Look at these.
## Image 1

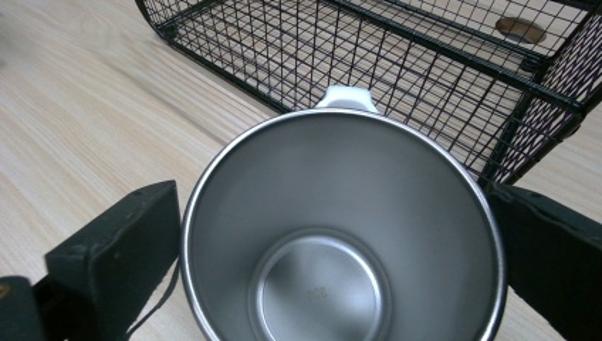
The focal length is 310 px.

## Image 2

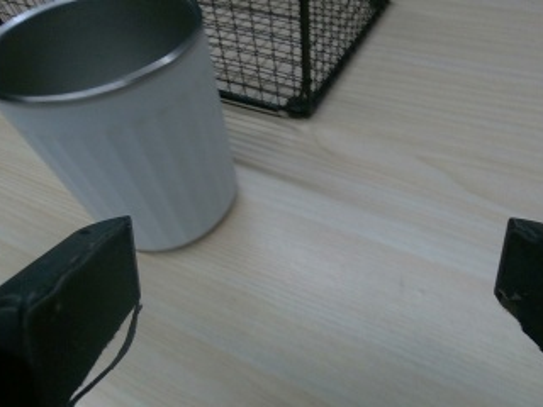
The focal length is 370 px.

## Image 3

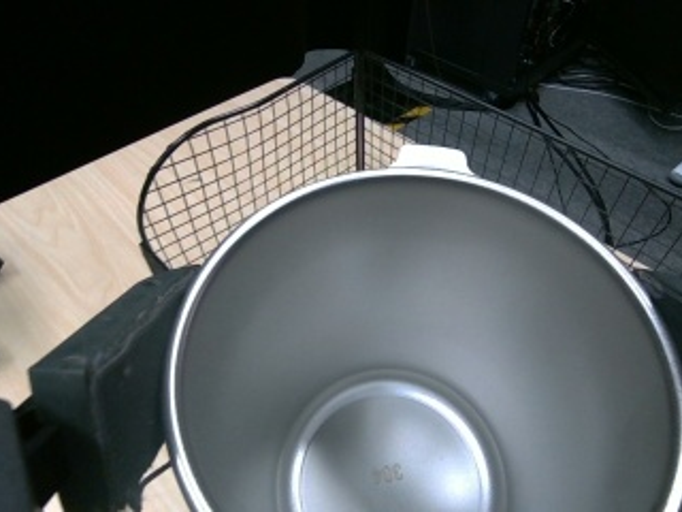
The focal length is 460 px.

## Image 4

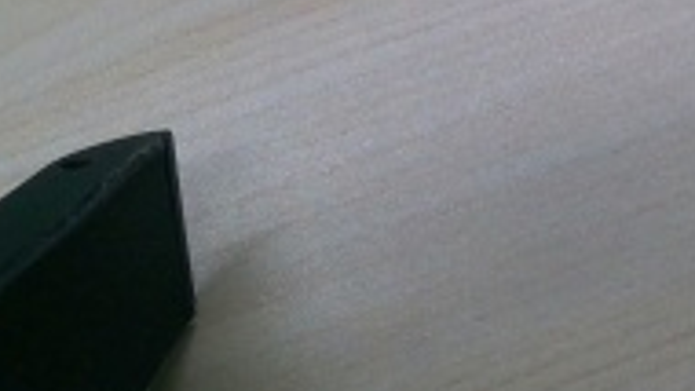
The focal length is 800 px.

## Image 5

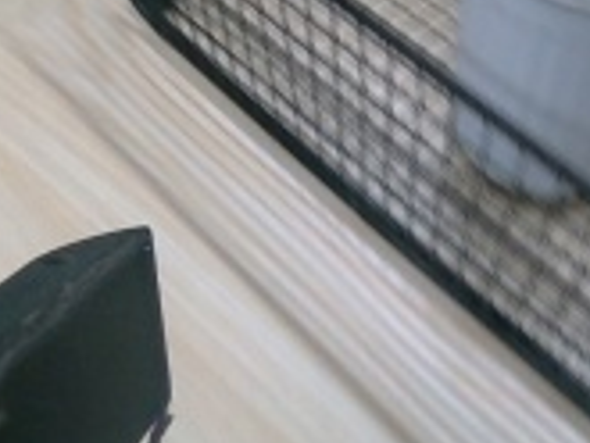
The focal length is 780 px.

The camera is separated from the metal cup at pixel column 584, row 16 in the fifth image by 21.3 cm.
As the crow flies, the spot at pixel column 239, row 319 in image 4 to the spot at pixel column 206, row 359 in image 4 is 0.6 cm.
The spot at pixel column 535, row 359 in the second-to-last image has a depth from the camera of 9.7 cm.
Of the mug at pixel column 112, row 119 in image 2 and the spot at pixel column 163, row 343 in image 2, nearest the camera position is the mug at pixel column 112, row 119 in image 2.
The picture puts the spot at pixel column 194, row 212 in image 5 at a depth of 31.7 cm.
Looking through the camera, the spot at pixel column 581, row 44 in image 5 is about 22.2 cm away.
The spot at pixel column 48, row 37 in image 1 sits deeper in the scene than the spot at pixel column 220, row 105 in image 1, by 5.2 cm.
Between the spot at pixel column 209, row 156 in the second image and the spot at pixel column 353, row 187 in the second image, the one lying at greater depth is the spot at pixel column 353, row 187 in the second image.
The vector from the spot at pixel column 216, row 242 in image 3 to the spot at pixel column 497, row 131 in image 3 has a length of 130.8 cm.
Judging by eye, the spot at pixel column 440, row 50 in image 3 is 159.5 cm from the camera.
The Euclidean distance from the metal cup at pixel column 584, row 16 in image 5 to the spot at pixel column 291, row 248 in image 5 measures 14.1 cm.
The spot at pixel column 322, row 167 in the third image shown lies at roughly 51.5 cm from the camera.
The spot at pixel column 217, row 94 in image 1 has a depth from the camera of 25.7 cm.
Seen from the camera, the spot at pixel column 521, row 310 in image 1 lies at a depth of 16.6 cm.
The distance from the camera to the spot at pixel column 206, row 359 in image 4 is 10.5 cm.
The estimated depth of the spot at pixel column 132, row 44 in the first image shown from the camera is 29.5 cm.
